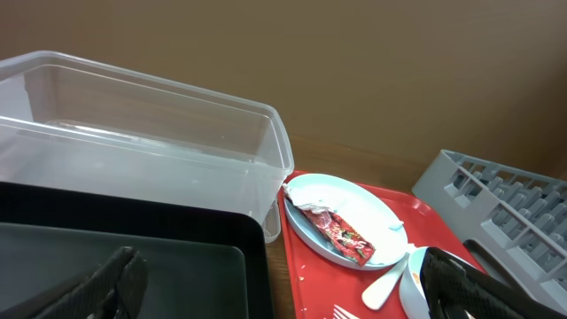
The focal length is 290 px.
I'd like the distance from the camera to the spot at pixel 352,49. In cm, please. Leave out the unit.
58.0

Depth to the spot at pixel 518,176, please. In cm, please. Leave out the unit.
63.4

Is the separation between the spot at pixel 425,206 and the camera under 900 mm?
Yep.

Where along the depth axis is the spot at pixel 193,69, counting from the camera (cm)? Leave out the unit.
55.5

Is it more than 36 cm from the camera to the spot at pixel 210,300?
Nope.

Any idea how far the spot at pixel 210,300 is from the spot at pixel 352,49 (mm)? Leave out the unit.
519

